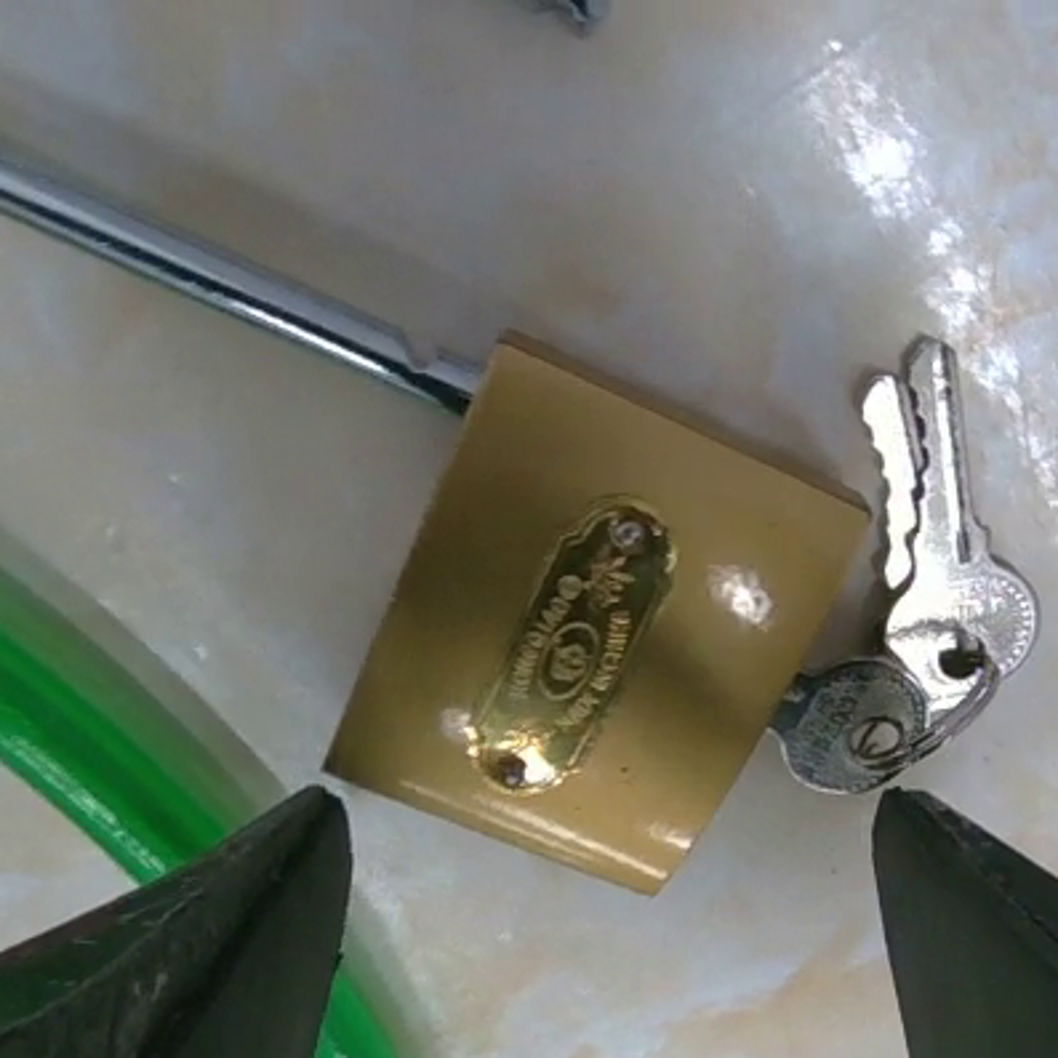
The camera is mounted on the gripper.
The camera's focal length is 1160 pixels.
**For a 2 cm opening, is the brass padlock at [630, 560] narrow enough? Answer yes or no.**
no

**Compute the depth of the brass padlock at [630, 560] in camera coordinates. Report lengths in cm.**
About 13.0 cm.

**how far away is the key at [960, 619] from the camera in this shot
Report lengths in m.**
Roughly 0.144 m.

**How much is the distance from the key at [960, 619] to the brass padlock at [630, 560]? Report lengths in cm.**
Close to 4.4 cm.

